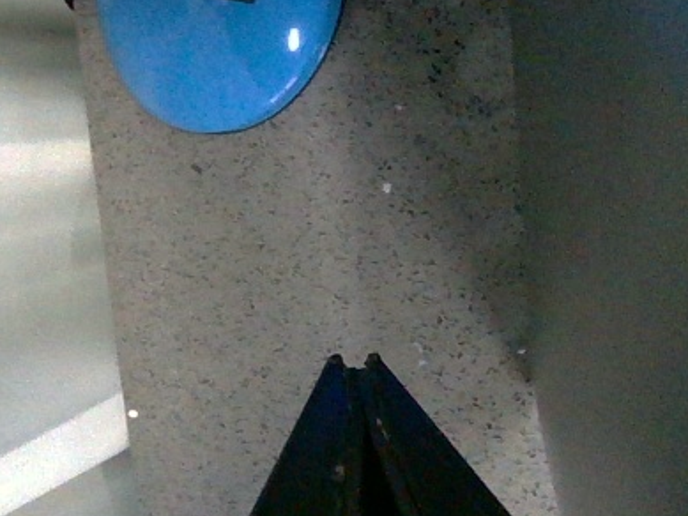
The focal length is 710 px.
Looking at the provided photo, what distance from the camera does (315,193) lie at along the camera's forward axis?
30.5 cm

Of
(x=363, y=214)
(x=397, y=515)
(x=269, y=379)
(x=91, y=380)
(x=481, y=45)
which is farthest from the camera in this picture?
(x=91, y=380)

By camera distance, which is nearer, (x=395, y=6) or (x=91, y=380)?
(x=395, y=6)

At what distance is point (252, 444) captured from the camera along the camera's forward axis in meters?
0.349

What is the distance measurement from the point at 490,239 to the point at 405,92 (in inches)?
2.57

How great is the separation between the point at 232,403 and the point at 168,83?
158mm

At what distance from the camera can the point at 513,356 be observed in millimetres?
275

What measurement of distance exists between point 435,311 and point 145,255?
0.532 ft

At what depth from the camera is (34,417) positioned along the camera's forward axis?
1.124 feet

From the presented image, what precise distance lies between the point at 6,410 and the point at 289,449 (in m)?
0.305

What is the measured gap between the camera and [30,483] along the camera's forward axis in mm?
344

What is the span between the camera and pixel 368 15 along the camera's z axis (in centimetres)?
27.8

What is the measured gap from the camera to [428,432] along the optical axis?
0.084 m

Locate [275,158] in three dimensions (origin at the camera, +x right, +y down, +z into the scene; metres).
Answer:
(-0.031, -0.045, 0.312)

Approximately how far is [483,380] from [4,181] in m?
0.246

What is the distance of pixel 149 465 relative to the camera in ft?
1.288

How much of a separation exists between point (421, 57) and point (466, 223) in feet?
0.215

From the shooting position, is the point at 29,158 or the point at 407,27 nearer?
the point at 407,27

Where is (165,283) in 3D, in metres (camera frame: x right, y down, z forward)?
(-0.093, 0.013, 0.360)

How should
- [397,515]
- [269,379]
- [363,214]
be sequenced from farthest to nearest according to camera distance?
1. [269,379]
2. [363,214]
3. [397,515]

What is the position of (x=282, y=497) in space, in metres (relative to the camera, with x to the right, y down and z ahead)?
(-0.006, 0.024, 0.072)

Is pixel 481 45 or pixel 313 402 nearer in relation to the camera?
pixel 313 402

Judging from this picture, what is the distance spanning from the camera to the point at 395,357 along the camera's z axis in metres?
0.300
